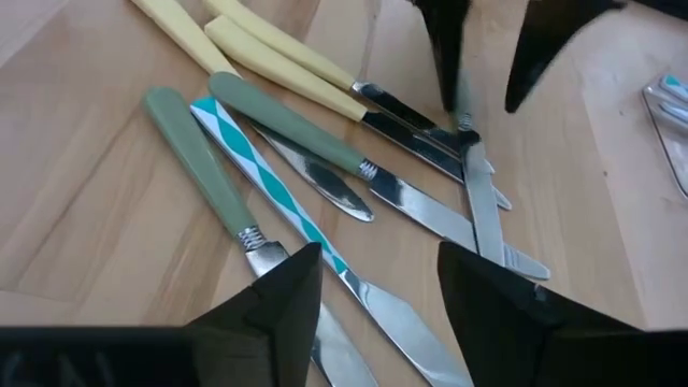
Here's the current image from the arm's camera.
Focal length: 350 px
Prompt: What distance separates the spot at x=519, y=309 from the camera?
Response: Roughly 6.5 cm from the viewpoint.

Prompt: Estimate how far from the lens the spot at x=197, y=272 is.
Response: The depth is 15.2 cm.

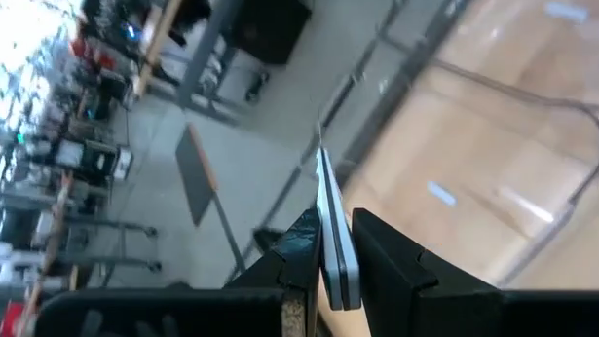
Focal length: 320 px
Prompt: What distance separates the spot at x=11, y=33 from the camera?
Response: Roughly 328.5 cm from the viewpoint.

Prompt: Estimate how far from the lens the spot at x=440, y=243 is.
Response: The depth is 32.7 cm.

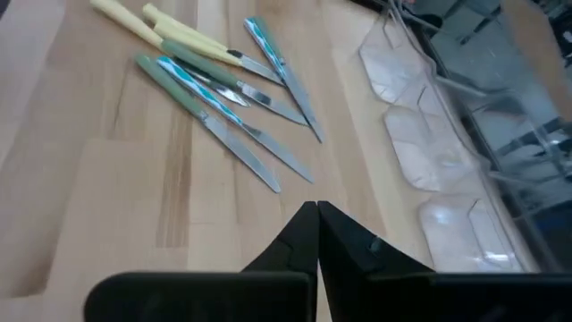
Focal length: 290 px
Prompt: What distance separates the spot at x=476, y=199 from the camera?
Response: Roughly 32.7 cm from the viewpoint.

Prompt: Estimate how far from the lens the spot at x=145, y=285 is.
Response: The depth is 3.5 cm.

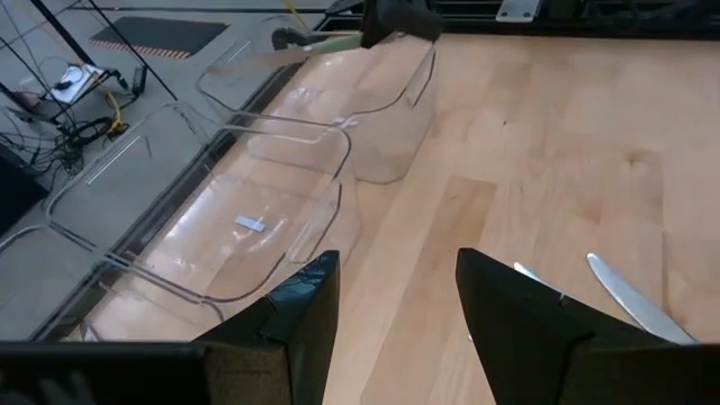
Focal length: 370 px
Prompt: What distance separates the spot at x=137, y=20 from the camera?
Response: Roughly 320.2 cm from the viewpoint.

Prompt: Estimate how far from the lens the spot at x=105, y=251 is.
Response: The depth is 38.3 cm.

